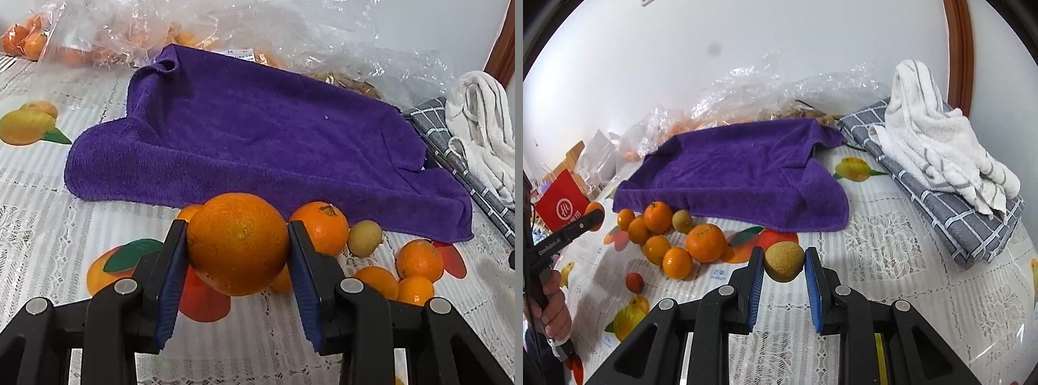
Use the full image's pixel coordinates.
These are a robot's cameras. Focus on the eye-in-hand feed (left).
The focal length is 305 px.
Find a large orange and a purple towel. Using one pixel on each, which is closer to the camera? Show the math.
Large orange: pixel (238, 243), depth: about 9.7 cm
Purple towel: pixel (268, 134), depth: about 30.2 cm
Comparison: 9.7 < 30.2
Answer: large orange
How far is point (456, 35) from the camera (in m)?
0.499
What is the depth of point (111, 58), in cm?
30.8
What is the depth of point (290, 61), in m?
0.395
